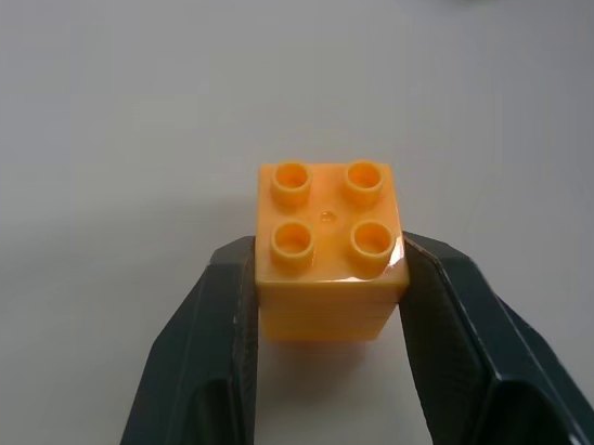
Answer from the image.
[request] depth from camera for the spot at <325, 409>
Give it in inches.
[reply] 3.7 in.
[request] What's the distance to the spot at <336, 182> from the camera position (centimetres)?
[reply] 9.6 cm.
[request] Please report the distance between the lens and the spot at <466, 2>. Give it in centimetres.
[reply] 21.4 cm.
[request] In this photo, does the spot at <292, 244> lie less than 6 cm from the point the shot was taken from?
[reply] No.
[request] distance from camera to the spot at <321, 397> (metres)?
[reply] 0.096 m.
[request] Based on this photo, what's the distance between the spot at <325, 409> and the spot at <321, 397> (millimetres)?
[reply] 3 mm.
